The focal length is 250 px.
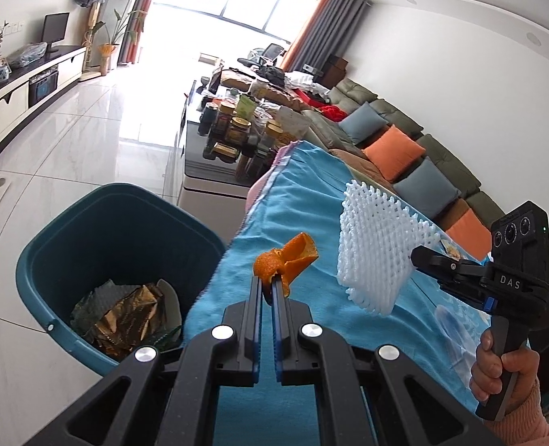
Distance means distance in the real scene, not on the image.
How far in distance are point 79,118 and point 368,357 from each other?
205.2 centimetres

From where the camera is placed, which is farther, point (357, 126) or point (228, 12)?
point (228, 12)

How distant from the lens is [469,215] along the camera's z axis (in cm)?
123.0

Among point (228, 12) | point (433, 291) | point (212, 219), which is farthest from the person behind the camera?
point (228, 12)

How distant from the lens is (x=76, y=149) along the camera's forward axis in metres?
1.087

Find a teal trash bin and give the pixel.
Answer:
(60,241)

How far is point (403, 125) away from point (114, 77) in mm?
3020

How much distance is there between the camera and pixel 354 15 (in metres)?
2.516

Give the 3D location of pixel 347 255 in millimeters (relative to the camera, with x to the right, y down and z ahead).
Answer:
(59, 26, 192)

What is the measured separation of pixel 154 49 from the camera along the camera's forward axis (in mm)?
3106

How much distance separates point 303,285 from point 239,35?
477.4 cm

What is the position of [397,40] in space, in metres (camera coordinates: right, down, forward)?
(1.520, -2.195, 2.125)

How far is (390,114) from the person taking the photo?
6.603ft

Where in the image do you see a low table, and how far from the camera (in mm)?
(208, 172), 842 mm

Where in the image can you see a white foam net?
(375, 258)

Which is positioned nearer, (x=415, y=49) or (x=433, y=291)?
(x=433, y=291)

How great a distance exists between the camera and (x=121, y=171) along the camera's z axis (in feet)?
3.801

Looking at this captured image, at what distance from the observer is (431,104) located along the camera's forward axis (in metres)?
1.807

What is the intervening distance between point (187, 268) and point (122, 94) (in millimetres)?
2338

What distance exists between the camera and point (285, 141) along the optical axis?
1.092 meters
